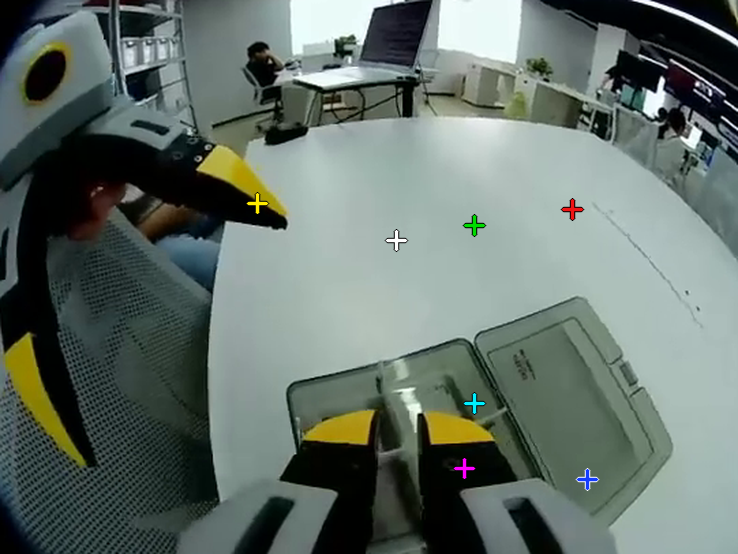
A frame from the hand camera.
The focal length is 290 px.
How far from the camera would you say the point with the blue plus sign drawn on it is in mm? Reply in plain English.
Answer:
Looks like 105 mm.
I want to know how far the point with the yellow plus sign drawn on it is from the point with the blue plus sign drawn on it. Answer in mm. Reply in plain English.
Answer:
It's about 240 mm.
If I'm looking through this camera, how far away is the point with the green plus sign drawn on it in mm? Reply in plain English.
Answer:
The camera is 329 mm from the point with the green plus sign drawn on it.
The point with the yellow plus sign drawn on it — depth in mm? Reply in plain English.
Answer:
About 116 mm.
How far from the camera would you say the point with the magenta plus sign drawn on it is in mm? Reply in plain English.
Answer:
I'd estimate 66 mm.
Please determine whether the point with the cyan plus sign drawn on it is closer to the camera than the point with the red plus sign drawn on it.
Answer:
Yes
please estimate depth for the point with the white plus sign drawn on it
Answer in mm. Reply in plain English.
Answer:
About 312 mm from the camera.
